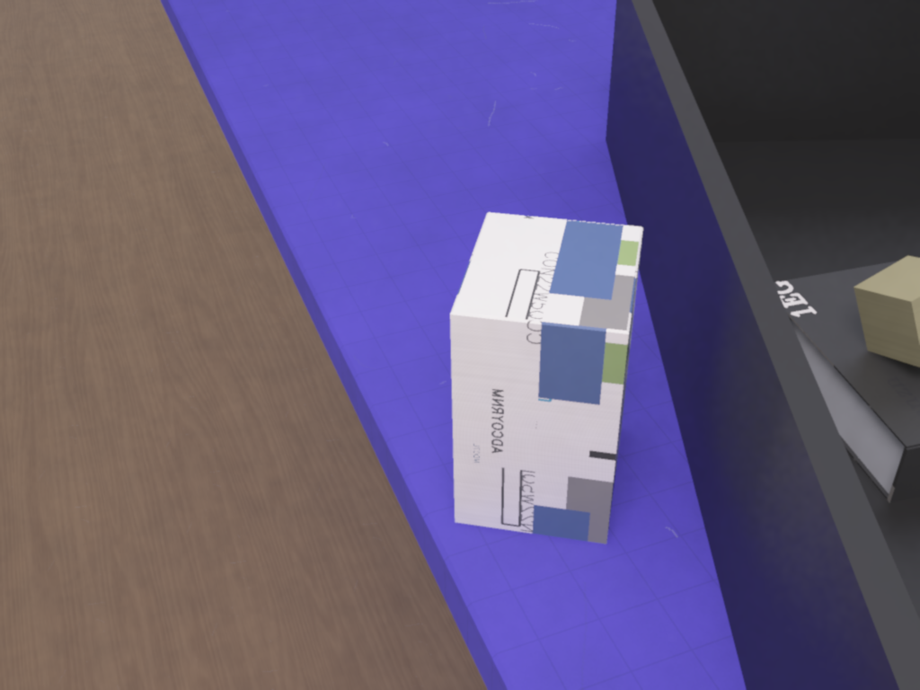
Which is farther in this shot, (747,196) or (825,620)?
(747,196)

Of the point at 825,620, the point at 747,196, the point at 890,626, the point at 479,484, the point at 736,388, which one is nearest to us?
the point at 890,626

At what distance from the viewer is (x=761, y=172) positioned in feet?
2.286

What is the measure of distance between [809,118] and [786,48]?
2.18 inches

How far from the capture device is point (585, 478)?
42.5 centimetres

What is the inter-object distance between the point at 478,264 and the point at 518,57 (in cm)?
49.5

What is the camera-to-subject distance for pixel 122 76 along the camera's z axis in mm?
2948

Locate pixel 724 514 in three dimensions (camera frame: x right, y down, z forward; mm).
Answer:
(105, 67, 419)

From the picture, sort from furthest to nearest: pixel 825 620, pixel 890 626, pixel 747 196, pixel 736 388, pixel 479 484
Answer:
pixel 747 196 → pixel 479 484 → pixel 736 388 → pixel 825 620 → pixel 890 626

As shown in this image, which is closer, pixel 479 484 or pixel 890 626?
pixel 890 626

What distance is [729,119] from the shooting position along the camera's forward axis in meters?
0.723

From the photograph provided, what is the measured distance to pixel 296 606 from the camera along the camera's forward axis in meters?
1.480

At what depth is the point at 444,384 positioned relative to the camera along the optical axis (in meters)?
0.532

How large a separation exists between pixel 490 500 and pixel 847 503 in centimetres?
17.5

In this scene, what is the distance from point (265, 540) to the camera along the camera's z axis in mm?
1579

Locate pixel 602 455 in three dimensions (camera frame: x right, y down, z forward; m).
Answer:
(0.056, 0.043, 0.416)

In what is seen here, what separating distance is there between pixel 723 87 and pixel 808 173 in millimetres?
81

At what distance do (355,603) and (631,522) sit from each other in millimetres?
1089

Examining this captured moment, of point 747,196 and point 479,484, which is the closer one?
point 479,484

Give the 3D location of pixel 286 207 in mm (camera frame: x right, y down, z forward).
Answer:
(-111, -88, 675)

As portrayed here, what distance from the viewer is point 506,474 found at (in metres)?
0.433

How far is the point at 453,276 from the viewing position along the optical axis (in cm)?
61.0

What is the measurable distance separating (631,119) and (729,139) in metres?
0.131
